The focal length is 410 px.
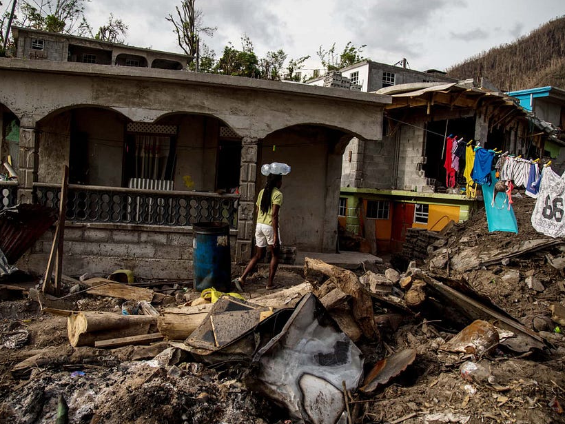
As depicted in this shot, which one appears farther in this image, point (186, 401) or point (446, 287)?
point (446, 287)

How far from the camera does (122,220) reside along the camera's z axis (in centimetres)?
802

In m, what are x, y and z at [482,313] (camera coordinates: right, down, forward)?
(2.45, 1.24, 5.09)

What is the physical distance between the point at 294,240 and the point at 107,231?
488 cm

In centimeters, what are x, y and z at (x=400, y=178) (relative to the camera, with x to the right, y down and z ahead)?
(525, -148, 1834)

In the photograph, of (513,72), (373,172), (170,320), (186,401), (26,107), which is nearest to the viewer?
(186,401)

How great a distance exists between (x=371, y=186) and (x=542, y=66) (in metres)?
28.7

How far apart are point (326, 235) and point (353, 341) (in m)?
6.38

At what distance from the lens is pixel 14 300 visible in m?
6.24

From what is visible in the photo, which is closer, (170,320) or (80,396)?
(80,396)

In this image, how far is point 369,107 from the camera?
8.90 m

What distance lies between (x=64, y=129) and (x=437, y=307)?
875cm

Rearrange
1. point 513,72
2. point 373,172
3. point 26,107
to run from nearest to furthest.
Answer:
point 26,107
point 373,172
point 513,72

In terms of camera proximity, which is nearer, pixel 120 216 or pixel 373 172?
pixel 120 216

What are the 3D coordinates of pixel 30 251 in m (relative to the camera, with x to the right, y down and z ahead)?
(-4.91, 0.76, 7.66)

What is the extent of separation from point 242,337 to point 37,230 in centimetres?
530

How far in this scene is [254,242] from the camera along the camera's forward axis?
8800 millimetres

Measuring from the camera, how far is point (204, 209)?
8291 mm

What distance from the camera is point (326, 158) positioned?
10.9 metres

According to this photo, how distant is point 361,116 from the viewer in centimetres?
885

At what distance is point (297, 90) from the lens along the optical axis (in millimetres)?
8247

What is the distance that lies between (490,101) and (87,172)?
45.8 feet

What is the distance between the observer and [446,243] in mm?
11355
